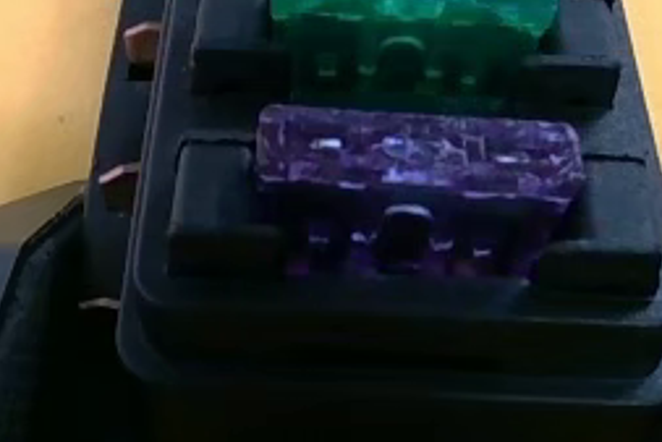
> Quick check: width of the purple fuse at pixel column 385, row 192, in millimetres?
10 mm
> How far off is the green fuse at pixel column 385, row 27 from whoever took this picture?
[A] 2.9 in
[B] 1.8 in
[A] 2.9 in
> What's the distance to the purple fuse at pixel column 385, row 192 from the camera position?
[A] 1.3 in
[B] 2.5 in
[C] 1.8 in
[B] 2.5 in
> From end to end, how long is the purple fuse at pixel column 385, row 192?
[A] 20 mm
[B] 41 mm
[A] 20 mm
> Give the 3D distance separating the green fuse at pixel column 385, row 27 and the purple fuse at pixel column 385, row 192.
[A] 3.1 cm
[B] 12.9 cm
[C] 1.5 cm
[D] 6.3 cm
[C] 1.5 cm
